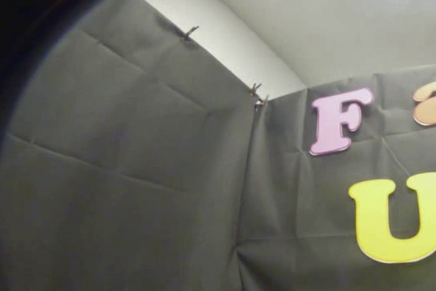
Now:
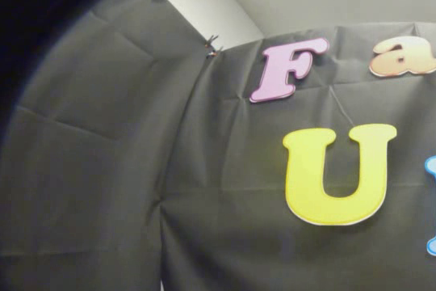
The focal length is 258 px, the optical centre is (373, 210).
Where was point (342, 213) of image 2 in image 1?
[408, 252]
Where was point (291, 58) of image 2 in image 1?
[341, 110]
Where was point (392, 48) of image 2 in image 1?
[430, 95]
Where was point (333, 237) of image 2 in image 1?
[399, 270]
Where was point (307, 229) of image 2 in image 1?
[377, 267]
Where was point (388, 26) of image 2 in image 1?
[421, 70]
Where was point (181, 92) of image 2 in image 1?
[240, 145]
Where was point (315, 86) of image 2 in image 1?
[368, 138]
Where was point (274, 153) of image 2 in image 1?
[342, 203]
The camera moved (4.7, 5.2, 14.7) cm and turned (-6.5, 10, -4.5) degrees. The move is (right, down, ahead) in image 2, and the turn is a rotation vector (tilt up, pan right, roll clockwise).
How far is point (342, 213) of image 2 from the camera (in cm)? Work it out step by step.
In image 1: (408, 252)
Lens distortion: too large to triangulate
Depth by eye ≈ 74.0 cm
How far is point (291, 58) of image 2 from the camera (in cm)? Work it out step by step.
In image 1: (341, 110)
Lens distortion: too large to triangulate
Depth by eye ≈ 86.9 cm
